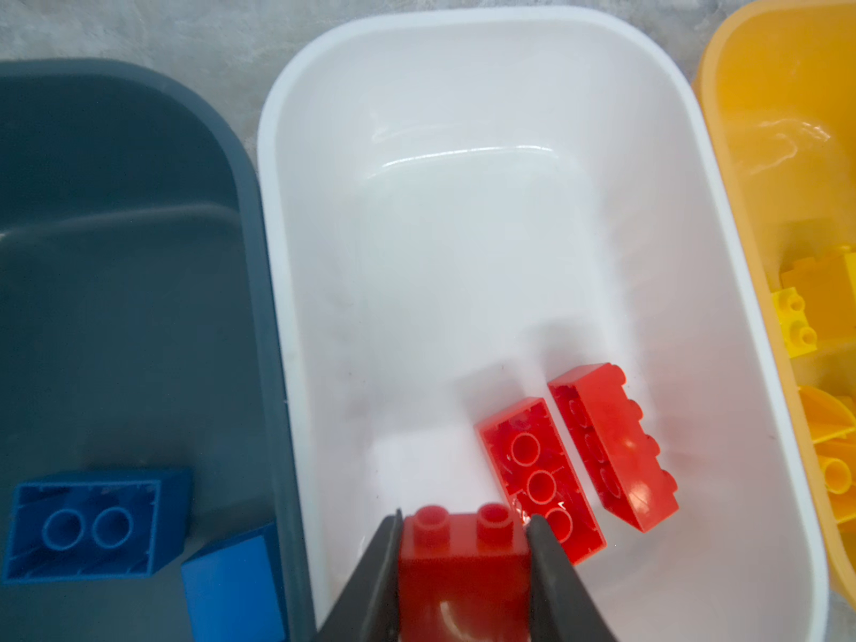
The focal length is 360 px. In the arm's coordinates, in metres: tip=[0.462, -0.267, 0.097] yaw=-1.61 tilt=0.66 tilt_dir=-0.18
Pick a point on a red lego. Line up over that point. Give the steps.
Red lego: pixel (463, 562)
Going straight down, the gripper lands at: (459, 537)
Offset right in the image ≈ -0.001 m
Offset up in the image ≈ 0.001 m
Image right, in the arm's axes = (cos(yaw), sin(yaw)) = (cos(-1.61), sin(-1.61)) = (-0.039, -0.999)
Image up, in the arm's axes = (-sin(yaw), cos(yaw)) = (0.999, -0.039)
Move = offset right × image right + offset up × image up = -0.001 × (-0.039, -0.999) + 0.001 × (0.999, -0.039) = (0.001, 0.001) m
Target = tip + move = (0.462, -0.267) + (0.001, 0.001) = (0.463, -0.266) m
Length of the move = √(0.001² + 0.001²) = 0.001 m
Lined up before the move (within 0.02 m)? 0.001 < 0.02, so yes
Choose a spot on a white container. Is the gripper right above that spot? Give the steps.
White container: pixel (457, 222)
Going straight down, the gripper lands at: (459, 537)
Offset right in the image ≈ 0.007 m
Offset up in the image ≈ 0.117 m
Image right, in the arm's axes = (cos(yaw), sin(yaw)) = (cos(-1.61), sin(-1.61)) = (-0.039, -0.999)
Image up, in the arm's axes = (-sin(yaw), cos(yaw)) = (0.999, -0.039)
Move = offset right × image right + offset up × image up = 0.007 × (-0.039, -0.999) + 0.117 × (0.999, -0.039) = (0.117, -0.012) m
Target = tip + move = (0.462, -0.267) + (0.117, -0.012) = (0.579, -0.279) m
Length of the move = √(0.117² + (-0.012)²) = 0.118 m
Lined up (within 0.02 m)? 0.118 ≥ 0.02, so no
